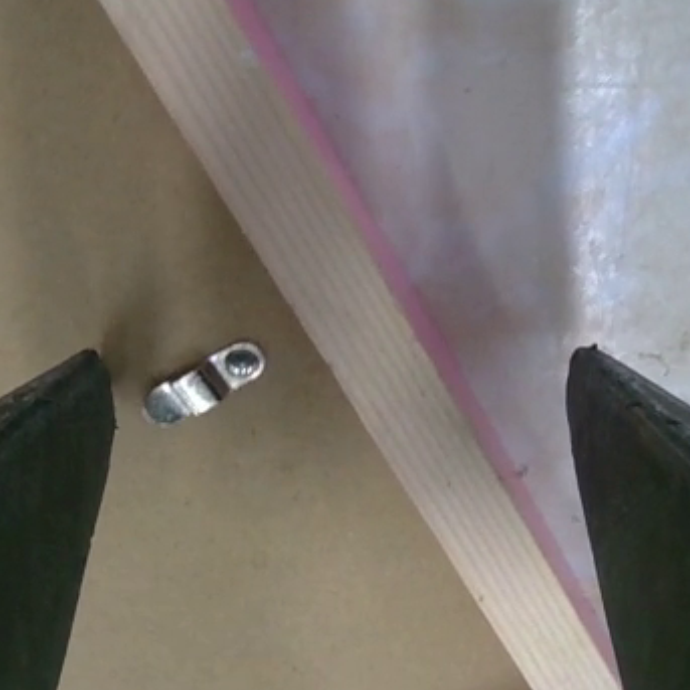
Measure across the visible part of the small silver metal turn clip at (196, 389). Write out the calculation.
Real span: about 2.5 cm
Edge pixels: (148, 415), (263, 354)
Span in pixels = sqrt((263 - 148)^2 + (415 - 354)^2) = 130 px
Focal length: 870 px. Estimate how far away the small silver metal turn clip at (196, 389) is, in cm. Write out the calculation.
Distance from the camera = focal length * real span / span in pixels = 870 * 2.5 / 130 = 16.7 cm
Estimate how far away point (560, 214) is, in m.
0.151
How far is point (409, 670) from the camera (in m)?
0.188
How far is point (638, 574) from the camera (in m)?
0.112
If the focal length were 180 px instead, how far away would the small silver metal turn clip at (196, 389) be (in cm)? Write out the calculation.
Distance from the camera = focal length * real span / span in pixels = 180 * 2.5 / 130 = 3.5 cm
